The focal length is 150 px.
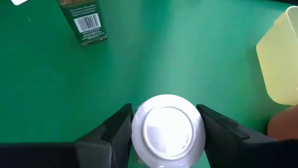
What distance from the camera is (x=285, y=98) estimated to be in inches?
7.86

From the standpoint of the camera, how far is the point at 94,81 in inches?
8.41

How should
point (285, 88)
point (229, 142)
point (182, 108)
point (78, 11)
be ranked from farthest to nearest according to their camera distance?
1. point (285, 88)
2. point (78, 11)
3. point (182, 108)
4. point (229, 142)

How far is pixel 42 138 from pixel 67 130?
1.12 inches

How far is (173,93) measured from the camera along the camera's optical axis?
0.716 ft

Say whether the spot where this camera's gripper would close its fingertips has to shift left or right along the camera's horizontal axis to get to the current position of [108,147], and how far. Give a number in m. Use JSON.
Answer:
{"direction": "left", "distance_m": 0.027}

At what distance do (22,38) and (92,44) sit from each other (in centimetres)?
10.7

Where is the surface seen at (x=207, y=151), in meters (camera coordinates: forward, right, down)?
(0.088, 0.033, 0.039)

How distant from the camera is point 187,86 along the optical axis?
8.86 inches

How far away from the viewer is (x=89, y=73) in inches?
8.56

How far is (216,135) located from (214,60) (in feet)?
0.646

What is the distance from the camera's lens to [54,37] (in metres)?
0.236

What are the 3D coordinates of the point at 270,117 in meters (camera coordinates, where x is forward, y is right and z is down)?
(0.217, 0.175, 0.048)

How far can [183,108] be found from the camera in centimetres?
9.2

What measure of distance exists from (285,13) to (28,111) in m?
0.367

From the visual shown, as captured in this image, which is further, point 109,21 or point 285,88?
point 109,21

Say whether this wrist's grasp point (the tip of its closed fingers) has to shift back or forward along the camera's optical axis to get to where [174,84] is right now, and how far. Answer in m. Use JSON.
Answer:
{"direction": "forward", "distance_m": 0.115}

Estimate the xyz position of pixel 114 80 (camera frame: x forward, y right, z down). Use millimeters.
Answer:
(217, -52, -5)

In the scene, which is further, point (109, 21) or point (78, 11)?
point (109, 21)

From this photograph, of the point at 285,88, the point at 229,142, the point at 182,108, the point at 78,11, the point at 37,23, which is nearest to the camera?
the point at 229,142

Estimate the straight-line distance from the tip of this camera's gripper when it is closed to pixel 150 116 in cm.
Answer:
2.3

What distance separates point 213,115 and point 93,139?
0.209ft

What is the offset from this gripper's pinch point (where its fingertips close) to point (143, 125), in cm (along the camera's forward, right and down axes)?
(-2.2, -1.5, 0.5)

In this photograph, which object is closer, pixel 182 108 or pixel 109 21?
pixel 182 108

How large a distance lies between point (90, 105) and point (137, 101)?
0.063m

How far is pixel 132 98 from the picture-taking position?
210mm

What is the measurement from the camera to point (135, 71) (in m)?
0.227
